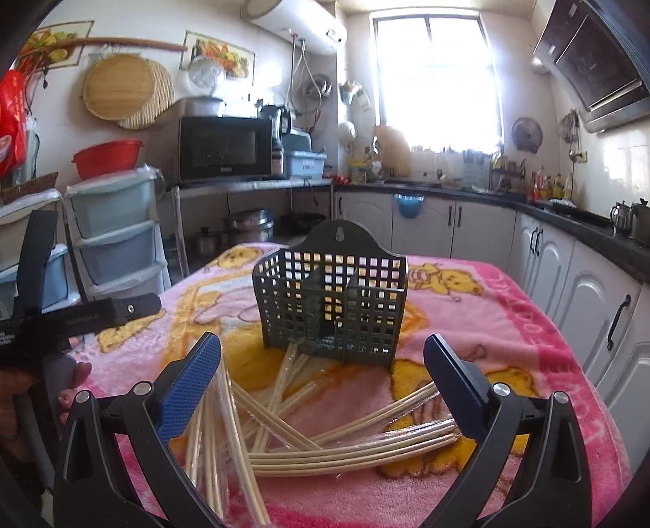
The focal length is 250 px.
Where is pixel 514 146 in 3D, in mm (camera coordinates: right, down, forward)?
(1525, -966, 1367)

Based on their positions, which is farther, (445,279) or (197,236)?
(197,236)

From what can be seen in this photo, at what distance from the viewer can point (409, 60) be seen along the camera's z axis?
1635 millimetres

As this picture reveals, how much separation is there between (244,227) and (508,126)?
2104 millimetres

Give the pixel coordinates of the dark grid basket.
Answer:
[329,300]

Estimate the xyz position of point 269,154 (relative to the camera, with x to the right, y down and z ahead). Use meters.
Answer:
(-0.221, -0.466, 0.945)

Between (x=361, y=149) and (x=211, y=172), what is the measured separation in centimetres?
158.2

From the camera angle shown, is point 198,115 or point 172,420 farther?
point 198,115

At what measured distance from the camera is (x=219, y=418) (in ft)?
0.656

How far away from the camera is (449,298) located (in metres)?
0.436

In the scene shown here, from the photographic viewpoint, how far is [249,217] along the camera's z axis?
3.666 feet

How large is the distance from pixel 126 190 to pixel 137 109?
1.747 ft

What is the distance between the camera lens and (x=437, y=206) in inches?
55.13

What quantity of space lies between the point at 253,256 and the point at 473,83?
2328 mm

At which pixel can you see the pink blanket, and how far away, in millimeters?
[528, 325], 317 millimeters

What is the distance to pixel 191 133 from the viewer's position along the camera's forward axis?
2.370 feet

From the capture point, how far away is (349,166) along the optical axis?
2068 millimetres

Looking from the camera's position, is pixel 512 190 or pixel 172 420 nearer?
pixel 172 420

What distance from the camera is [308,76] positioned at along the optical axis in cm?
158.5
